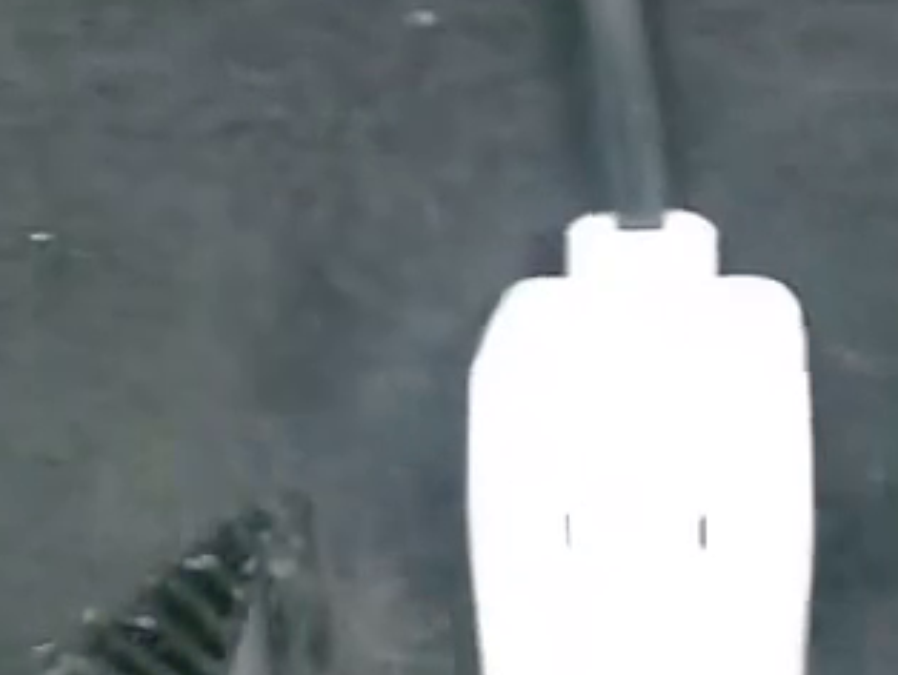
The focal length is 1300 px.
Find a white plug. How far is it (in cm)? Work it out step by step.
Position in the image: (642, 516)
Opposite edges: (479, 634), (805, 634)
Size in the image = 805 - 479 = 326 px
Real size ≈ 2.9 cm
Distance from the camera = focal length * real size / size in the image = 1300 * 2.9 / 326 = 11.6 cm
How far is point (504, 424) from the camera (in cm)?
11.1
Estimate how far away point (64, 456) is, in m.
0.144
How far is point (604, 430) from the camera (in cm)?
10.8
